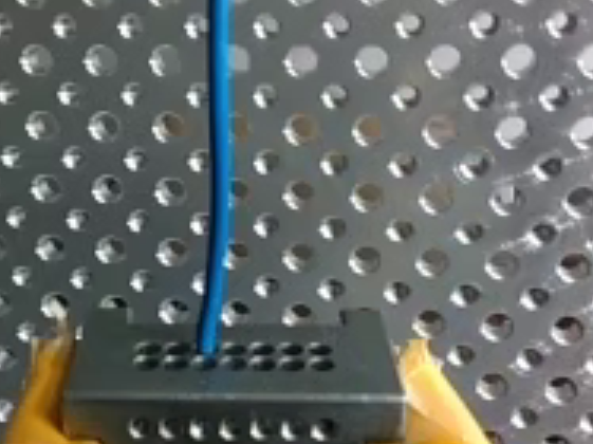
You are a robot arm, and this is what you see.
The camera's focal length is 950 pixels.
what is distance between the spot at <524, 315> and the spot at <68, 58>
Measure in cm. Format: JSON
=> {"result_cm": 15.8}
what is distance between the spot at <74, 172> and the spot at <553, 233>
Measure in cm. Format: JSON
=> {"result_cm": 14.5}
what is distance between the spot at <90, 229> and the spot at <306, 1>
Measure in cm. Format: JSON
=> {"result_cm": 9.7}
Report the depth value at the spot at <74, 172>. Measure in cm. Format: JSON
=> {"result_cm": 29.3}
